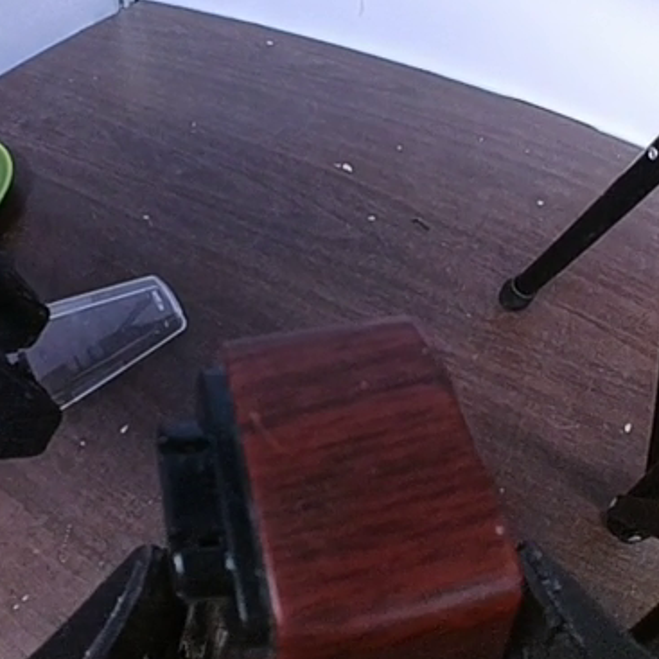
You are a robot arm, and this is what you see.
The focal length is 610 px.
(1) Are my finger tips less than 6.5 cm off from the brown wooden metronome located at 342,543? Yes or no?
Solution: yes
